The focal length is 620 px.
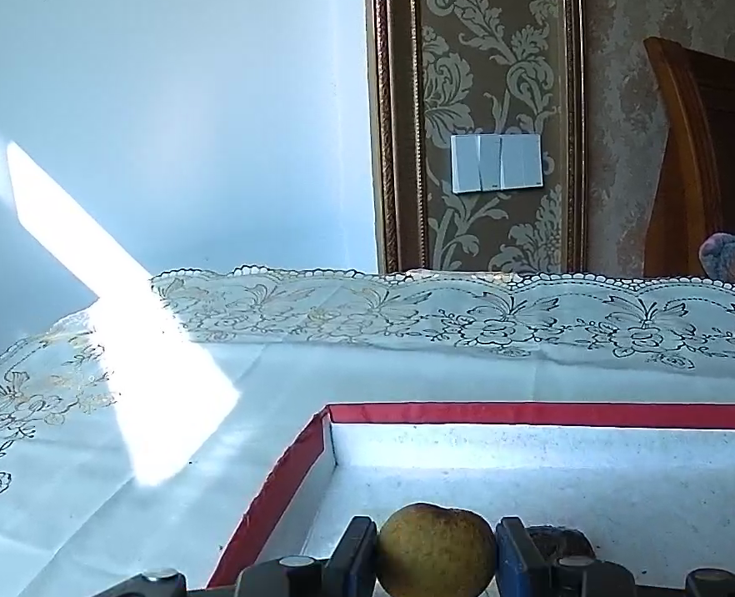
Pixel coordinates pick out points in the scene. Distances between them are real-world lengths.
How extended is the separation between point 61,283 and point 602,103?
3.196 feet

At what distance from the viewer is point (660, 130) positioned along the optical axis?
1192mm

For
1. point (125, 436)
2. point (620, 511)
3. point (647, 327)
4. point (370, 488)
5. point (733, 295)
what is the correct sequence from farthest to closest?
point (733, 295) > point (647, 327) > point (125, 436) > point (370, 488) > point (620, 511)

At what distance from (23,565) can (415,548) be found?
8.50 inches

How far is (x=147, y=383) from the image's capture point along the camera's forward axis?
44.0cm

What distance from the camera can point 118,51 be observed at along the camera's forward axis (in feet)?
2.443

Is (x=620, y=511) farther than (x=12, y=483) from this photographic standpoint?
No

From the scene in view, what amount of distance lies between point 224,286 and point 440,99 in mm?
435

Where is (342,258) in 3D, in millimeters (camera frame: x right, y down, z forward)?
(-36, -60, 918)

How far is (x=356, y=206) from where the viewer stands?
0.892 meters

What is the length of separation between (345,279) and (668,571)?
49.0cm

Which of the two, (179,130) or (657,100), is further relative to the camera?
(657,100)

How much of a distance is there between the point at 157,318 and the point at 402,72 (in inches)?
19.24

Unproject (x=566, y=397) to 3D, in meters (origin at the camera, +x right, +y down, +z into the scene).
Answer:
(0.123, 0.060, 0.371)

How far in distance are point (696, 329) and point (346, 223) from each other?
548 millimetres

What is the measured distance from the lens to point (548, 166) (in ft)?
3.301

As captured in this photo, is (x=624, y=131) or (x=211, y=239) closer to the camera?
(x=211, y=239)

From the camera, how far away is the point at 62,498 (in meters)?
0.295

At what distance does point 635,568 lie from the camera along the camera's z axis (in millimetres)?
216

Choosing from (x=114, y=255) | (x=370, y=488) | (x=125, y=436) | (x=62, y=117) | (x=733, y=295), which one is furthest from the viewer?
(x=114, y=255)

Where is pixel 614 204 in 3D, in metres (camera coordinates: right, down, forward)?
(0.480, -0.195, 1.157)

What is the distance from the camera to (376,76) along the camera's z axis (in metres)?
0.825

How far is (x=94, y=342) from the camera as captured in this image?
52.8cm
